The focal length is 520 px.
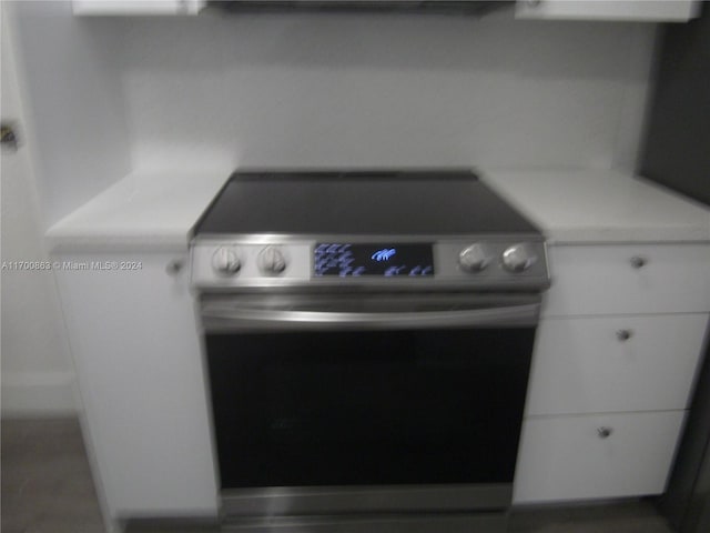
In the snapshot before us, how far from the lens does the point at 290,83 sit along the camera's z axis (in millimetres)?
1596

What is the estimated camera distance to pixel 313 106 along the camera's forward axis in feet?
5.32

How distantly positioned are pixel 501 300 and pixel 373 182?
578 mm

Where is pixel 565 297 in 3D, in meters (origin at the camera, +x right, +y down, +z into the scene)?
(0.50, 0.07, 1.24)

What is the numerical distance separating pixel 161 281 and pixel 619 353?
1.13 metres

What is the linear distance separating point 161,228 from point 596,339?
107 centimetres

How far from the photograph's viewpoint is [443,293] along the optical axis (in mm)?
1143

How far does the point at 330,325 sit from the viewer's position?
1.12 metres

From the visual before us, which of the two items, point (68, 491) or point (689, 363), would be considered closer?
point (689, 363)

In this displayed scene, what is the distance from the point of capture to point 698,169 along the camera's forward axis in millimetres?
1385

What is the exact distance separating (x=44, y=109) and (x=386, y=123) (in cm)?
94

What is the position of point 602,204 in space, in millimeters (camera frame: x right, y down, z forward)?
(635, -158, 1343)

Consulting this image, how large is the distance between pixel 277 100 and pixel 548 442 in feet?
4.12

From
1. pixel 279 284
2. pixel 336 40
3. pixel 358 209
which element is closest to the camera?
pixel 279 284

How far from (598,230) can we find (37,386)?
6.36 ft

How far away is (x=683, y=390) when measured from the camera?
4.54 feet

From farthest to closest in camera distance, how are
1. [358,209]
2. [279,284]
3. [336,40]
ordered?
[336,40] → [358,209] → [279,284]

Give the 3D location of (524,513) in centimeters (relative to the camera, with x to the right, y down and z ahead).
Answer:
(51, 74, 157)

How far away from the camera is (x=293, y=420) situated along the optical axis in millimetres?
1234

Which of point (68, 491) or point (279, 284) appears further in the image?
point (68, 491)

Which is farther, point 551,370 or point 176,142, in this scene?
point 176,142

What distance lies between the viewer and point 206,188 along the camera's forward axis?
4.85 ft

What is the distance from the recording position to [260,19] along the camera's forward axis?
1530 mm
